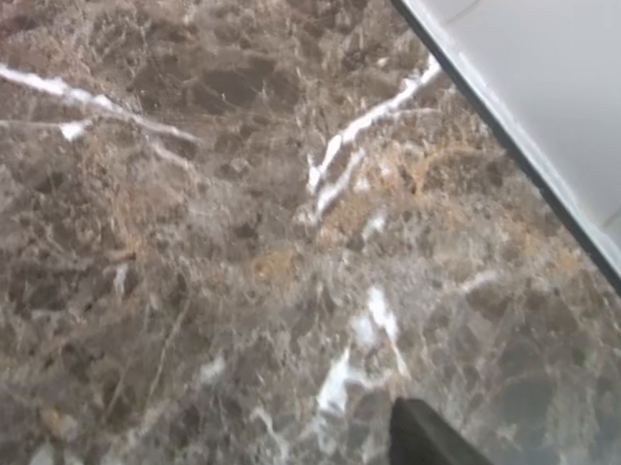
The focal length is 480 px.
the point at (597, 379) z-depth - 21.2 centimeters
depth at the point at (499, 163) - 22.7 centimeters
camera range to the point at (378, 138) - 20.9 centimeters
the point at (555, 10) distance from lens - 25.9 centimeters
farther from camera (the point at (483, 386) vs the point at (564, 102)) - the point at (564, 102)
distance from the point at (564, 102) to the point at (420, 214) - 12.4 centimeters
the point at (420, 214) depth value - 20.6 centimeters
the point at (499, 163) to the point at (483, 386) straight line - 8.5 centimeters
